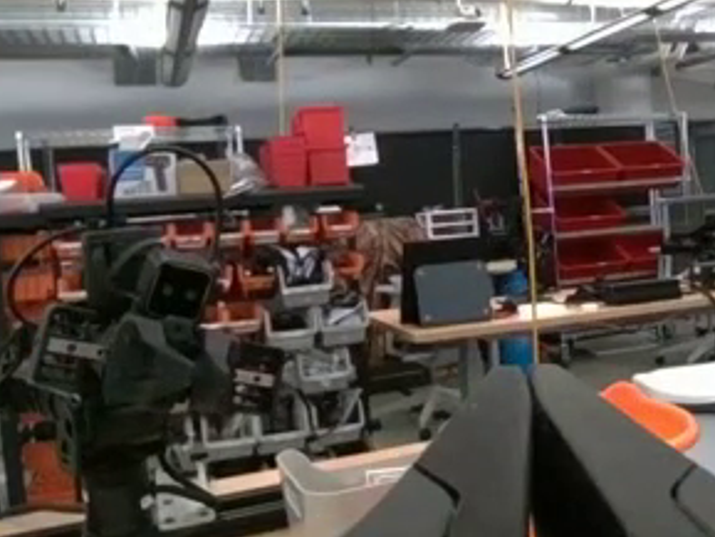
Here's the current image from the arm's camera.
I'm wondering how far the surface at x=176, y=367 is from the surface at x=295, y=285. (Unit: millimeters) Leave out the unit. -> 1800
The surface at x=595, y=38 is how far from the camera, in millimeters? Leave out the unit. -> 5127
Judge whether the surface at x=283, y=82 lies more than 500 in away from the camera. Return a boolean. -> false
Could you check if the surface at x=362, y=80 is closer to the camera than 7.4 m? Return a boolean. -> true
